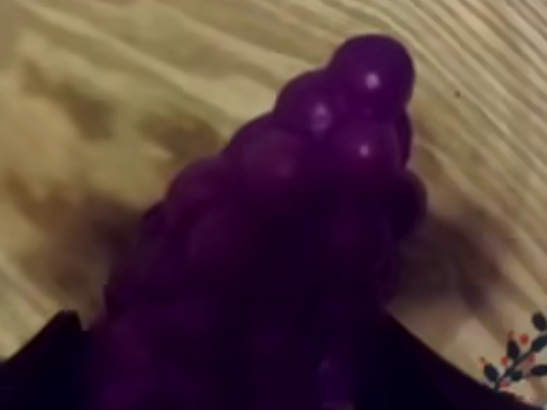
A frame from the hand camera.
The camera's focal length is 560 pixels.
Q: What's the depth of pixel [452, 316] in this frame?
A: about 197 millimetres
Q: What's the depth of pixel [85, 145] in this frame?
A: about 203 millimetres
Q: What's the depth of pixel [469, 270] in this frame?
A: about 194 millimetres
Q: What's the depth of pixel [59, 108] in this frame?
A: about 202 millimetres
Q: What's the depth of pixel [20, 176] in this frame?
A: about 207 millimetres
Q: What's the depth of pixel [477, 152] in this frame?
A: about 188 millimetres
